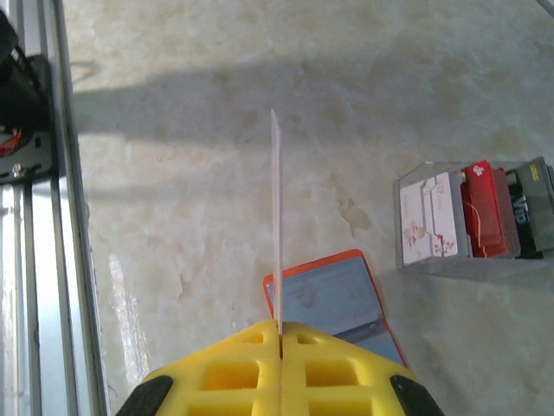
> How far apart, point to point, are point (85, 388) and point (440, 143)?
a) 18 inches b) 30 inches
a
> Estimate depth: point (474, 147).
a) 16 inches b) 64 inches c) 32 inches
a
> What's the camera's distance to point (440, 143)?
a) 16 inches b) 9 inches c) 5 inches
a
